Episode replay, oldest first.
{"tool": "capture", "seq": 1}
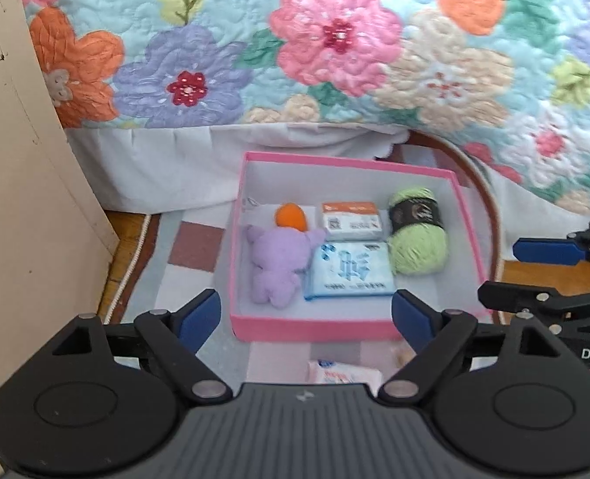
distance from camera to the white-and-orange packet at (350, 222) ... 0.44 m.
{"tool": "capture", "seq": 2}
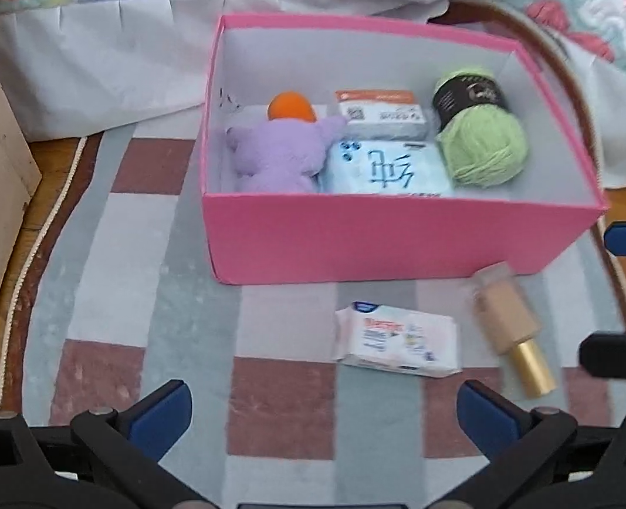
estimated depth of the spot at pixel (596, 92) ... 0.37 m.
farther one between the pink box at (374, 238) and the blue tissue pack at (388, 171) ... The blue tissue pack.
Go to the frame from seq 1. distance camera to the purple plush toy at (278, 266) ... 0.39 m.
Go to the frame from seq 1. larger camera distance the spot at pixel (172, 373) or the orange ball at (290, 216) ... The orange ball at (290, 216).
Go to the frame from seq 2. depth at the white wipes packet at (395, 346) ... 0.29 m.
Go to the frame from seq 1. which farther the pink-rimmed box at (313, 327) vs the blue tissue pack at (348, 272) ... The blue tissue pack.
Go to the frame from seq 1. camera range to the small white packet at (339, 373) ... 0.35 m.
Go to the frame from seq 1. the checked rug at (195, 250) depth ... 0.43 m.
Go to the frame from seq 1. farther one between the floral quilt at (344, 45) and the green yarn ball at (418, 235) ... The green yarn ball.
